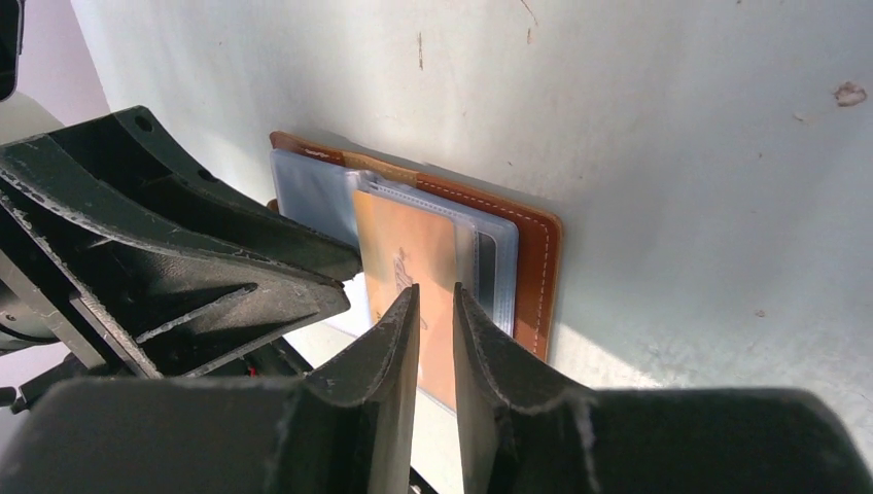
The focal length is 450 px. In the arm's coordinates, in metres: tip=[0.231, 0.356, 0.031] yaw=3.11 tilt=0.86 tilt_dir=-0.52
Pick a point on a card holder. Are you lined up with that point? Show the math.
Card holder: at (537, 223)
Where the gripper would land, going straight down: (474, 274)
Offset right in the picture ≈ 0.025 m
Offset up in the picture ≈ 0.031 m
Picture right, in the arm's axes = (cos(yaw), sin(yaw)) = (cos(3.11), sin(3.11)) = (-1.000, 0.032)
Picture up, in the arm's axes = (-sin(yaw), cos(yaw)) = (-0.032, -1.000)
Move = offset right · picture right + offset up · picture up = 0.025 · (-1.000, 0.032) + 0.031 · (-0.032, -1.000) = (-0.026, -0.030) m
New position = tip + move = (0.231, 0.356) + (-0.026, -0.030) = (0.205, 0.326) m
Distance to move = √((-0.026)² + (-0.030)²) = 0.040 m
Lined up (within 0.02 m)? 0.040 ≥ 0.02, so no
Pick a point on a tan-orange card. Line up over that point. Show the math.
Tan-orange card: at (405, 234)
Where the gripper would land, going straight down: (474, 274)
Offset right in the picture ≈ -0.026 m
Offset up in the picture ≈ 0.010 m
Picture right, in the arm's axes = (cos(yaw), sin(yaw)) = (cos(3.11), sin(3.11)) = (-1.000, 0.032)
Picture up, in the arm's axes = (-sin(yaw), cos(yaw)) = (-0.032, -1.000)
Move = offset right · picture right + offset up · picture up = -0.026 · (-1.000, 0.032) + 0.010 · (-0.032, -1.000) = (0.026, -0.011) m
New position = tip + move = (0.231, 0.356) + (0.026, -0.011) = (0.257, 0.345) m
Distance to move = √(0.026² + (-0.011)²) = 0.028 m
Already lined up (within 0.02 m)? 0.028 ≥ 0.02, so no
